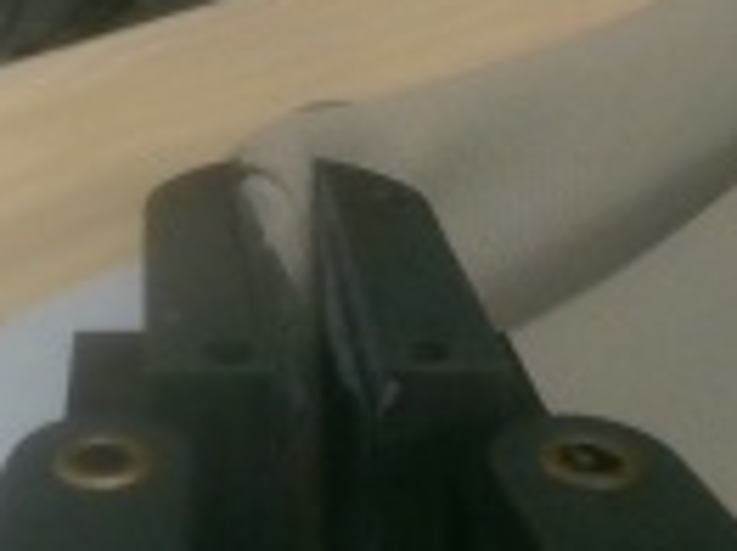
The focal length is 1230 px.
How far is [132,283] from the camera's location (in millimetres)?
302

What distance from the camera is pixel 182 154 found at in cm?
37.5

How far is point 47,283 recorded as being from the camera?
12.68 inches

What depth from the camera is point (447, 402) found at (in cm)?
7.8

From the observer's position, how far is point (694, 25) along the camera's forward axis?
195 millimetres
